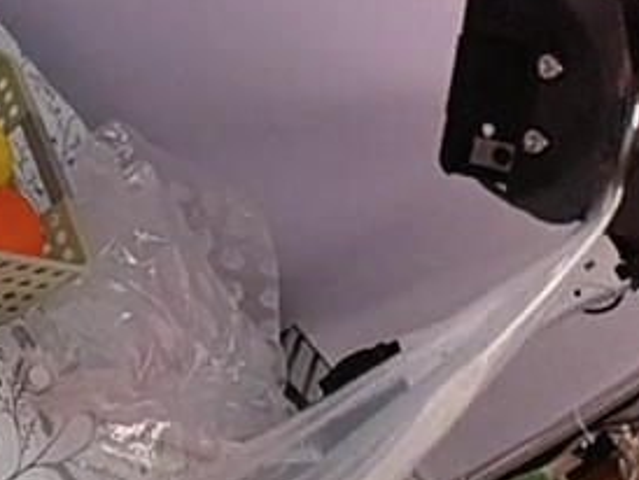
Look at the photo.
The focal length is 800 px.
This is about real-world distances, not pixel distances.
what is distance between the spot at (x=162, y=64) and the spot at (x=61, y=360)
Estimated: 0.398 metres.

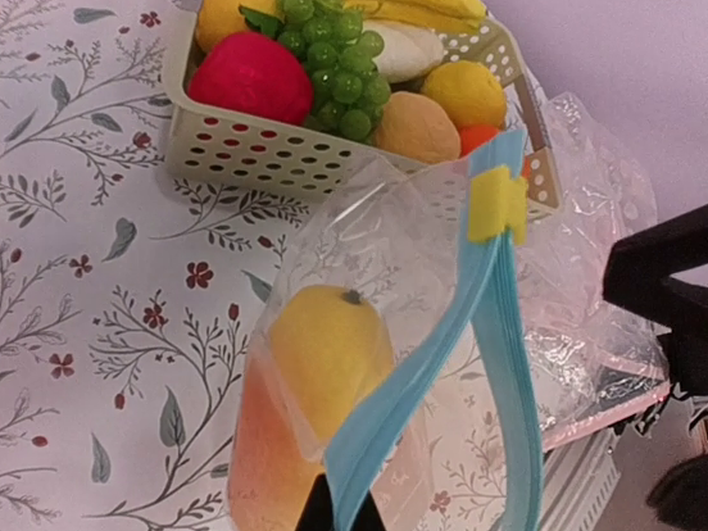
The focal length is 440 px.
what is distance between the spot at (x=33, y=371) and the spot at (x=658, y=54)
Estimated: 0.738 metres.

